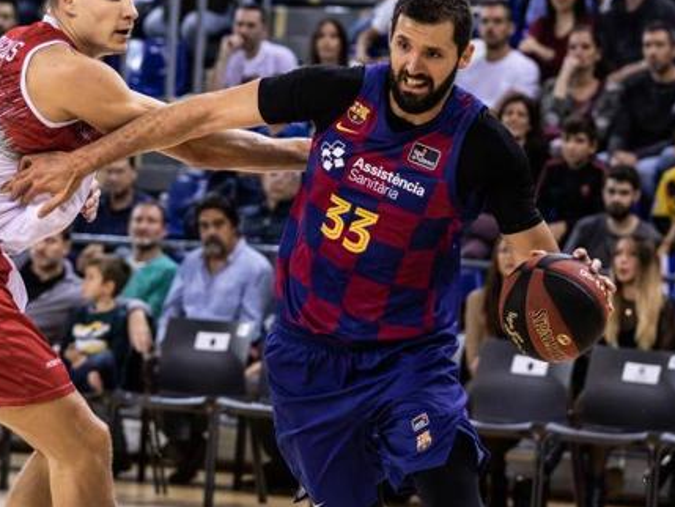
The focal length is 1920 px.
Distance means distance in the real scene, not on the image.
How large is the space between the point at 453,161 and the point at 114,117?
0.98 m

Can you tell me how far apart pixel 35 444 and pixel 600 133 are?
7469mm

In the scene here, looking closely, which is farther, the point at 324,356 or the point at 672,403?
the point at 672,403

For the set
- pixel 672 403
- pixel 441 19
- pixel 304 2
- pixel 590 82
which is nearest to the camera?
pixel 441 19

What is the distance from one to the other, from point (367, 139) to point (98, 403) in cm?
611

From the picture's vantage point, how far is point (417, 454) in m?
5.09

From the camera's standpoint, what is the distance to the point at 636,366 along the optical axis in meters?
10.1

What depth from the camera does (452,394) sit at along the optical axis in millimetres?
5257

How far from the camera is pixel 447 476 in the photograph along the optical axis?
200 inches

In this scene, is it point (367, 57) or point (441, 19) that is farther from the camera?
point (367, 57)

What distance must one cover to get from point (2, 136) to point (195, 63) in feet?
27.4

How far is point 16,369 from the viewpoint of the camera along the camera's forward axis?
5313mm

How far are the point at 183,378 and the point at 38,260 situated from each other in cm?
121

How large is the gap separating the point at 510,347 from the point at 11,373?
5448 millimetres

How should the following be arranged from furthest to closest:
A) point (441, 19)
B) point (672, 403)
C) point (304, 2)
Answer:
point (304, 2), point (672, 403), point (441, 19)

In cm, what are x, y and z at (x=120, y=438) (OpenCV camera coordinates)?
(-127, 108, 1122)

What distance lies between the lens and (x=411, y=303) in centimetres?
523

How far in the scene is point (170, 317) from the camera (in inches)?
446

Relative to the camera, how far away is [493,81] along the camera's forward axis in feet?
41.4

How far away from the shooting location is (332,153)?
523 cm

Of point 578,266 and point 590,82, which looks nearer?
point 578,266

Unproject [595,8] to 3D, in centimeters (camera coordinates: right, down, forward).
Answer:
(179, -170, 1336)

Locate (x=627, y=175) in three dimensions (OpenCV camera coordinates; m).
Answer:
(1.64, -0.44, 10.90)
